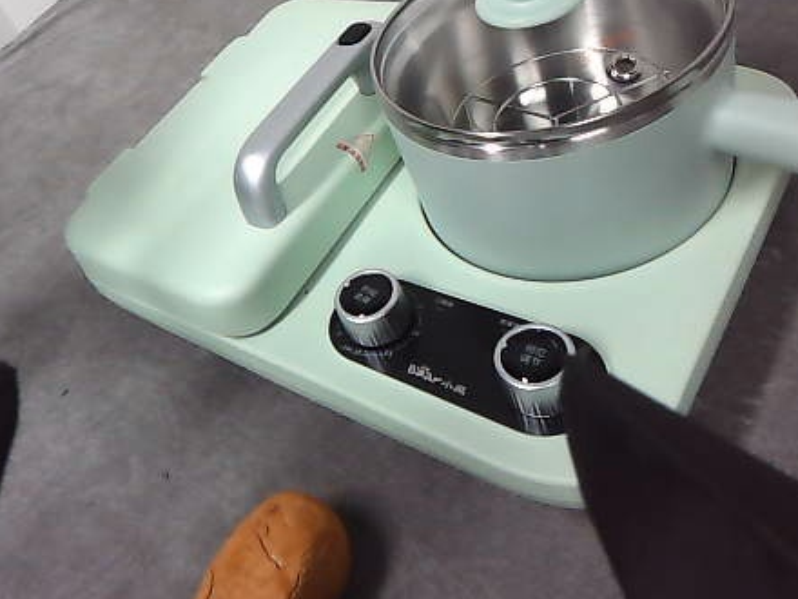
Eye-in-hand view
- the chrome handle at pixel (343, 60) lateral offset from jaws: right 3.0 centimetres
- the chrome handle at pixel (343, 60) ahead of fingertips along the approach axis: 33.7 centimetres
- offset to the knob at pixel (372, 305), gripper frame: right 3.9 centimetres, down 11.7 centimetres, forward 23.2 centimetres
